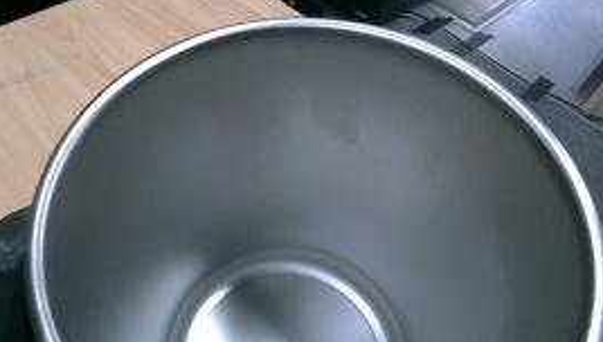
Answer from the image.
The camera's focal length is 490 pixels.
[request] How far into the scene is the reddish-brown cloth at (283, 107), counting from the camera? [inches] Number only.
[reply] not in this picture
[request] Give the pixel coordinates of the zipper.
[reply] no zipper in this image
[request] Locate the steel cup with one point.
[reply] (320, 212)
